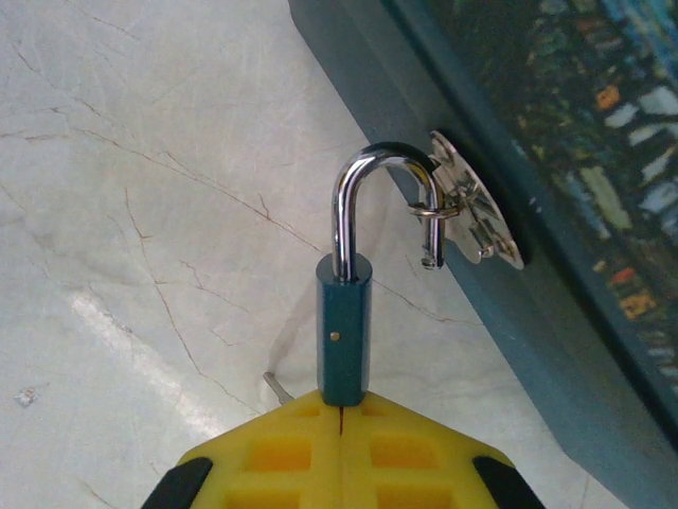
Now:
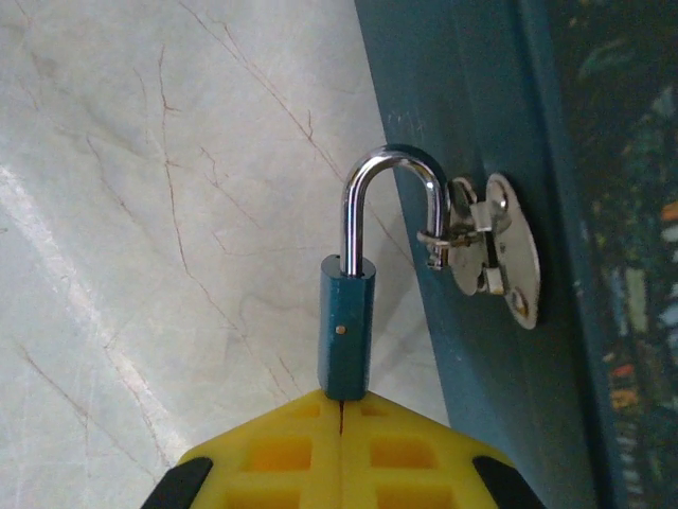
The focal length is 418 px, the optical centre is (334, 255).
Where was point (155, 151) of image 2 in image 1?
[143, 277]
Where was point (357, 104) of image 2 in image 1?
[299, 172]
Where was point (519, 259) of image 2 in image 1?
moved
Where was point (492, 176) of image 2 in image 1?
moved
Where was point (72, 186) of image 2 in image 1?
[88, 329]
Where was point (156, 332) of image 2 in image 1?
[190, 437]
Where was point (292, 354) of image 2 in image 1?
hidden
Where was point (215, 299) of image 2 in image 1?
[232, 391]
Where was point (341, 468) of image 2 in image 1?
on the gripper
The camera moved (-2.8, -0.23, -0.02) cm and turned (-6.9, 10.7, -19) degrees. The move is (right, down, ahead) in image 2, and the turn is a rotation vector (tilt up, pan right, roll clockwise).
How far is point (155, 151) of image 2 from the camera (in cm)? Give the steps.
In image 1: (143, 277)
Lens distortion: small
Corrected for the turn = (143, 277) rotated by (6.9, -10.7, 19) degrees = (50, 142)
Disparity in x = 50 - 155 = -105 px
Pixels from centre = 50 - 334 = -284 px
Depth = (focal length · move right - pixels from centre · move ahead) / disparity = (418 · (-2.8) - (-284) · (-0.02)) / (-105) = (-1170.4 - 5.68) / (-105) = -1176.08 / (-105) = 11.2 cm
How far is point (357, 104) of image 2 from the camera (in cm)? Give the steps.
In image 1: (299, 172)
Lens distortion: small
Corrected for the turn = (299, 172) rotated by (6.9, -10.7, 19) degrees = (257, 95)
Disparity in x = 257 - 357 = -100 px
Pixels from centre = 257 - 334 = -77 px
Depth = (focal length · move right - pixels from centre · move ahead) / disparity = (418 · (-2.8) - (-77) · (-0.02)) / (-100) = (-1170.4 - 1.54) / (-100) = -1171.94 / (-100) = 11.7 cm
